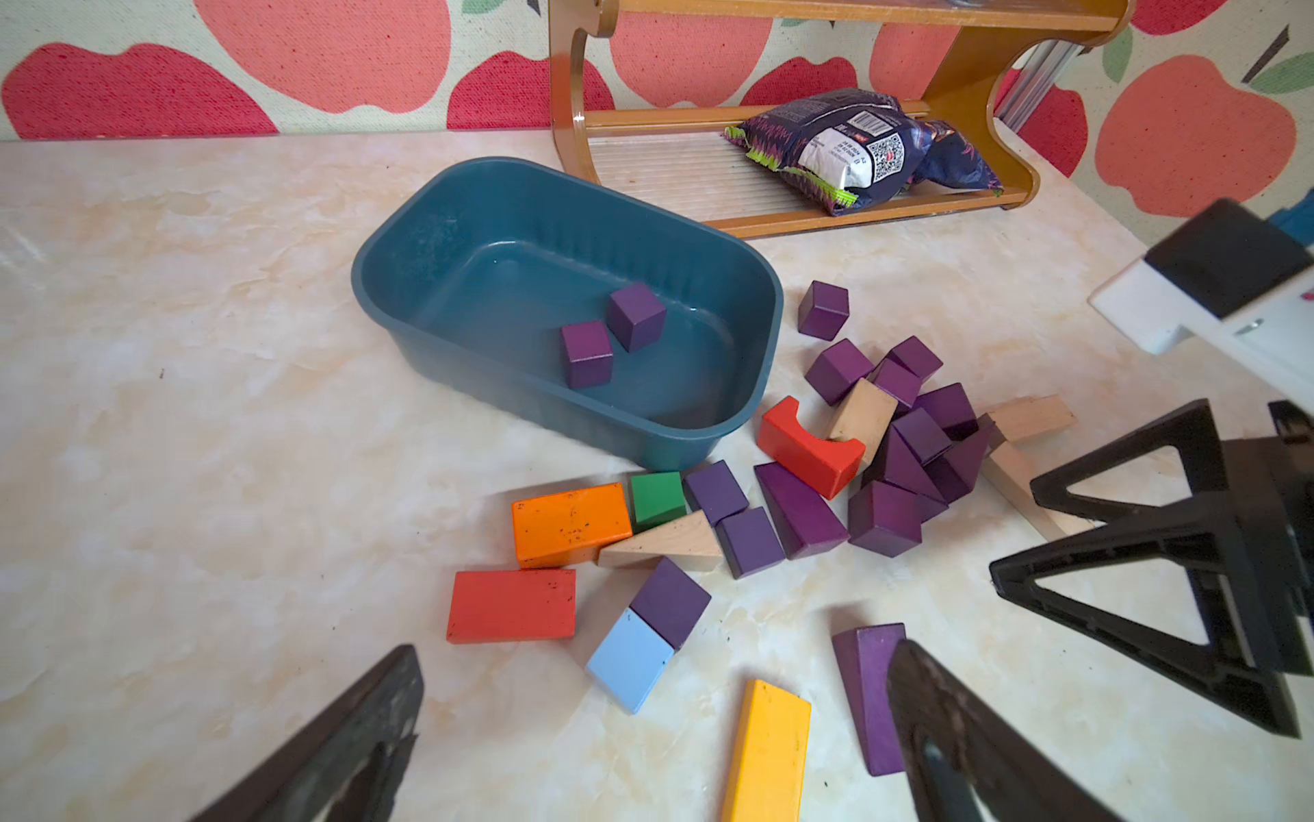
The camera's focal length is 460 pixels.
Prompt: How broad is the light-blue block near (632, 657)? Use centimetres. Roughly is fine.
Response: 3

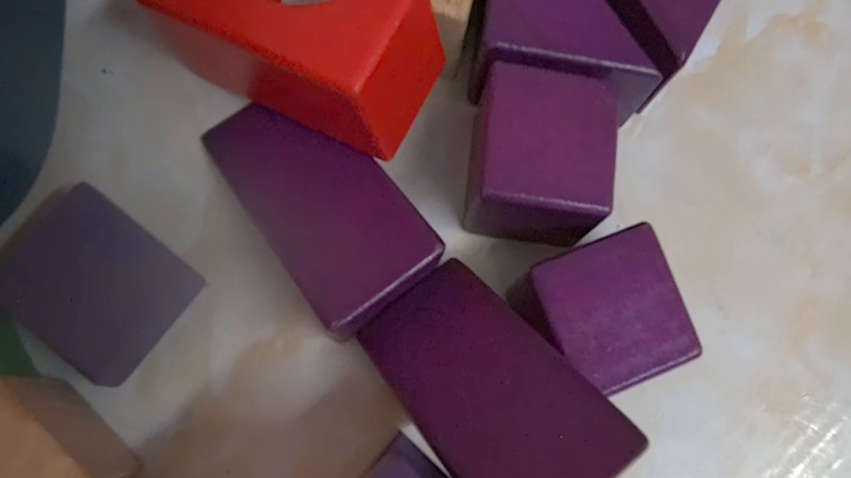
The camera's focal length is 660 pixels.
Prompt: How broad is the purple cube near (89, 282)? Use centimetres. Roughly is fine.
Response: 3

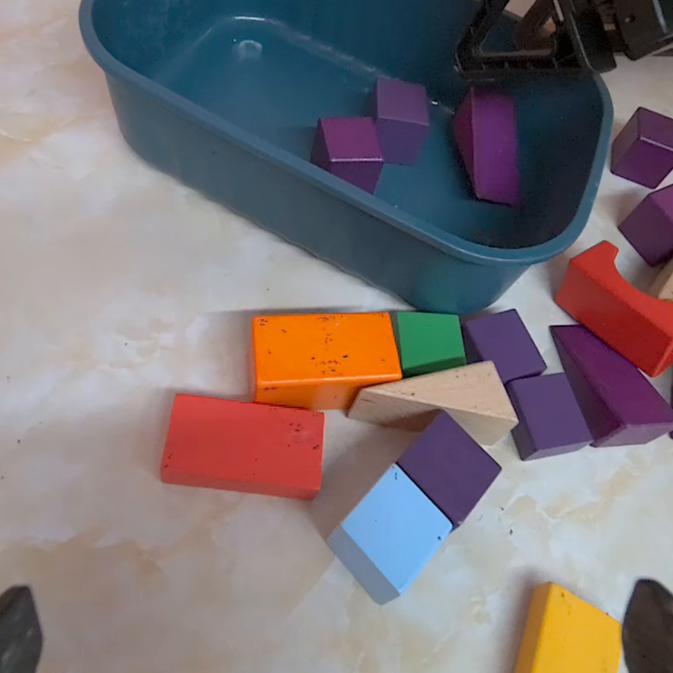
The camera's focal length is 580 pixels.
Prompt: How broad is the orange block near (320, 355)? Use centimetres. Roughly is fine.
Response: 4

